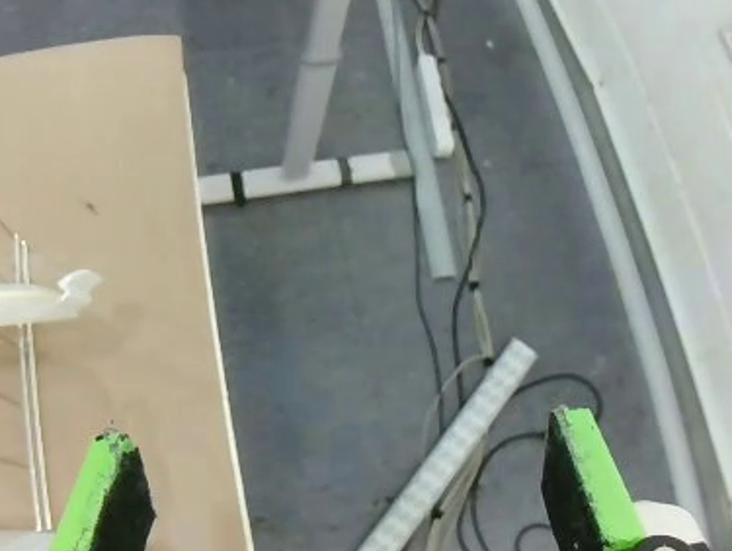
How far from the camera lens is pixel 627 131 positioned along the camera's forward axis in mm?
1495

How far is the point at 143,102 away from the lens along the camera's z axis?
53.4 cm

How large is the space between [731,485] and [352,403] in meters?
0.792

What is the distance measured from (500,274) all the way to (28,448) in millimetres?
1295

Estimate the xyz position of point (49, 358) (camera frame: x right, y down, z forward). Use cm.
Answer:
(-20.9, 5.4, 43.5)

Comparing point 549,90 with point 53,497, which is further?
point 549,90

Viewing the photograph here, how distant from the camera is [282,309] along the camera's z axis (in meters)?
1.446

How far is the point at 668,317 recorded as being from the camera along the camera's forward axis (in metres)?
1.454

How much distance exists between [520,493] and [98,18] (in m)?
1.514

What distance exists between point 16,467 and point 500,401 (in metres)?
1.163

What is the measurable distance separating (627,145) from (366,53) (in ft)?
2.339

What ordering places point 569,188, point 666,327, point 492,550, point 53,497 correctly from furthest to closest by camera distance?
point 569,188 → point 666,327 → point 492,550 → point 53,497

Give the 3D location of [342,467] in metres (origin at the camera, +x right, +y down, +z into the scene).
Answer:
(-0.046, 0.374, 1.346)

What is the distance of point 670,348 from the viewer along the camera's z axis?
144.7 centimetres

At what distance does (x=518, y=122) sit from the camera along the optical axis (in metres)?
1.781

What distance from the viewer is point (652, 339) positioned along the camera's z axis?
148.9 centimetres

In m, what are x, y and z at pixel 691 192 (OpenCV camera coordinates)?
(0.657, -0.169, 1.322)

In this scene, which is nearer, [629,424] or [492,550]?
[492,550]

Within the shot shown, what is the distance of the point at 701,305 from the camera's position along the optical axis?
4.324ft

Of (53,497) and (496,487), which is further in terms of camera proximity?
(496,487)

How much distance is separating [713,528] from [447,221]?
2.972 ft

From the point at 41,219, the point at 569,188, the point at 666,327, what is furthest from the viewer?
the point at 569,188

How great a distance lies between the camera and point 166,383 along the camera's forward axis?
17.65 inches
